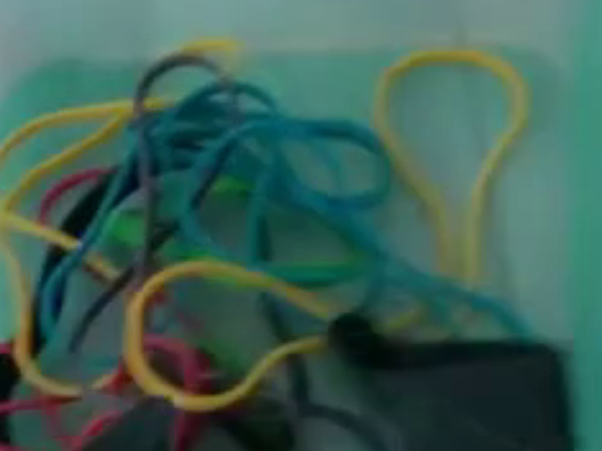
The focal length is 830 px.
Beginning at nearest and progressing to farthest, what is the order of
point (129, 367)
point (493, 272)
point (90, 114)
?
point (129, 367)
point (493, 272)
point (90, 114)

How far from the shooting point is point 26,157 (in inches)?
9.53

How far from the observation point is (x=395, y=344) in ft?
0.635

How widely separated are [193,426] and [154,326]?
0.036m

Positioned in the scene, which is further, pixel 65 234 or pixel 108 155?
pixel 108 155

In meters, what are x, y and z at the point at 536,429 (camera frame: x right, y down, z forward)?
(0.049, 0.043, 0.178)

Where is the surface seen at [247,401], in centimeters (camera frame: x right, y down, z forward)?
(-1.2, 3.7, 17.4)

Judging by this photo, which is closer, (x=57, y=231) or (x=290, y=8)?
(x=57, y=231)

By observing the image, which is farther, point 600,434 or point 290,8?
point 290,8

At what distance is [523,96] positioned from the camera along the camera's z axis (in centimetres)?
21.9

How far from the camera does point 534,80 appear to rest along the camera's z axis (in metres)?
0.220

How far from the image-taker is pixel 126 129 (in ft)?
0.766

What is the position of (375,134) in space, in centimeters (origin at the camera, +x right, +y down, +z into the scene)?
(1.8, -2.3, 21.9)

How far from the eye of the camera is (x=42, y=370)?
199 mm

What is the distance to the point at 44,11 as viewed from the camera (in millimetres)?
239

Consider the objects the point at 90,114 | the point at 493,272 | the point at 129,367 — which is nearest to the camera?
the point at 129,367

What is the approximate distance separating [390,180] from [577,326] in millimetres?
56

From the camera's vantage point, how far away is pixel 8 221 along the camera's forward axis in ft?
0.719

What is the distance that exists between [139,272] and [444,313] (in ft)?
0.239

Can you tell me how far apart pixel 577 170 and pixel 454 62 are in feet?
0.142

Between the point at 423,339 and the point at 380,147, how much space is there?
0.168 feet

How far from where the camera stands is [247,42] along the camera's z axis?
0.237 m

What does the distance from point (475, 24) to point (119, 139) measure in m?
0.102
